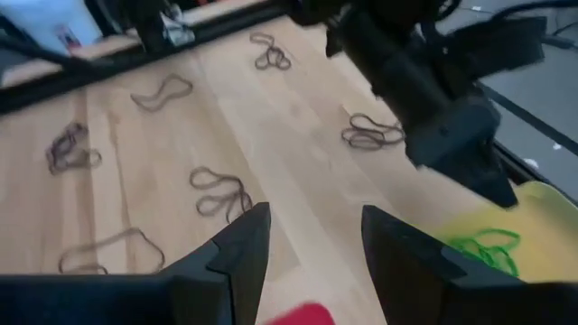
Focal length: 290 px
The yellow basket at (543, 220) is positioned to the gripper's right.
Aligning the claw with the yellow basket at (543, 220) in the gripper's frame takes 11 inches to the right and 5 inches down.
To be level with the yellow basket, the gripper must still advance 7 inches.
